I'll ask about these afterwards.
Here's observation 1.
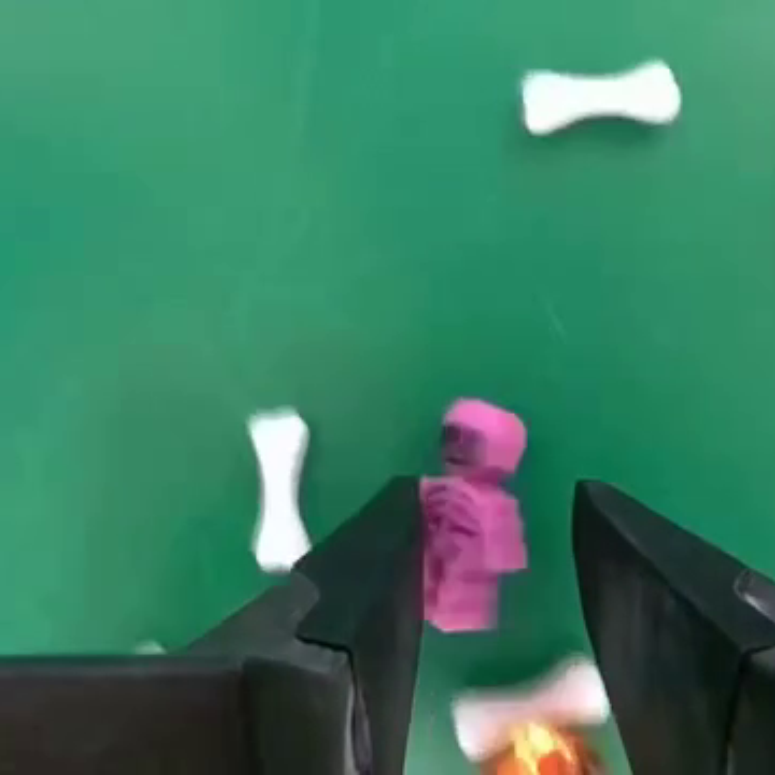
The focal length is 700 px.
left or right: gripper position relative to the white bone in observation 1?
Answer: Left
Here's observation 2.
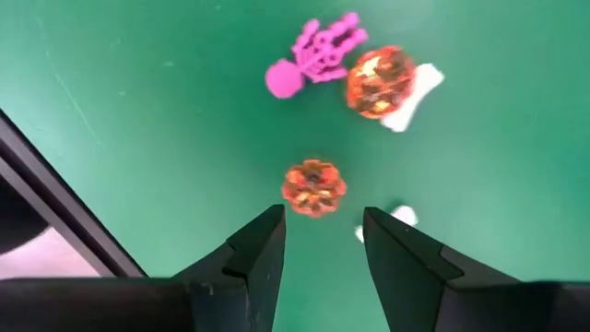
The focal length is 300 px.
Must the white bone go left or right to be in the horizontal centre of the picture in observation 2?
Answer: Left
